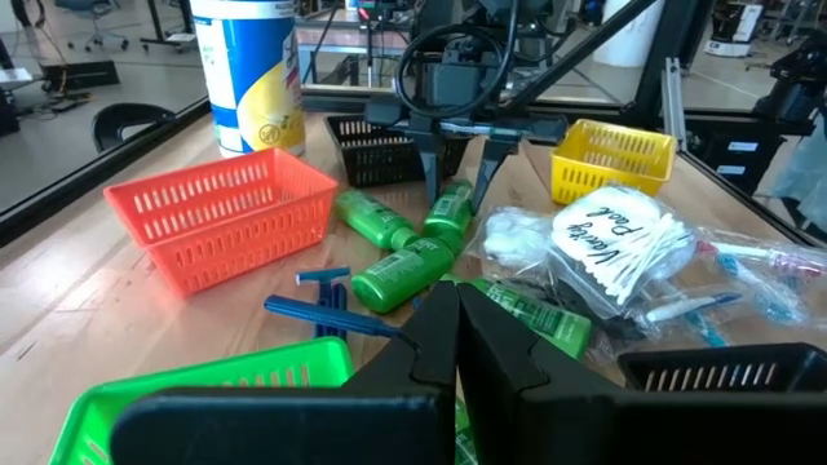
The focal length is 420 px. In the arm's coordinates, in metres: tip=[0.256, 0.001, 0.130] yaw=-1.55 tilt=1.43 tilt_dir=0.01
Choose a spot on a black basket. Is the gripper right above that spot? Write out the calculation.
Black basket: pixel (377, 153)
Spot straight below the gripper: below the image
Offset right in the image: about -0.049 m
Offset up in the image: about 0.353 m
Image right, in the arm's axes = (cos(yaw), sin(yaw)) = (cos(-1.55), sin(-1.55)) = (0.021, -1.000)
Image up, in the arm's axes = (-sin(yaw), cos(yaw)) = (1.000, 0.021)
Move = offset right * image right + offset up * image up = -0.049 * (0.021, -1.000) + 0.353 * (1.000, 0.021) = (0.352, 0.056) m
New position = tip + move = (0.256, 0.001) + (0.352, 0.056) = (0.608, 0.057) m
Distance to move = sqrt(0.352^2 + 0.056^2) = 0.356 m
Lined up (within 0.02 m)? 0.356 >= 0.02, so no
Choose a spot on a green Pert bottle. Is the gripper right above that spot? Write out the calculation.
Green Pert bottle: pixel (556, 323)
Spot straight below the gripper: below the image
Offset right in the image: about 0.082 m
Offset up in the image: about 0.119 m
Image right, in the arm's axes = (cos(yaw), sin(yaw)) = (cos(-1.55), sin(-1.55)) = (0.021, -1.000)
Image up, in the arm's axes = (-sin(yaw), cos(yaw)) = (1.000, 0.021)
Move = offset right * image right + offset up * image up = 0.082 * (0.021, -1.000) + 0.119 * (1.000, 0.021) = (0.121, -0.080) m
New position = tip + move = (0.256, 0.001) + (0.121, -0.080) = (0.377, -0.079) m
Distance to move = sqrt(0.121^2 + (-0.080)^2) = 0.145 m
Lined up (within 0.02 m)? 0.145 >= 0.02, so no
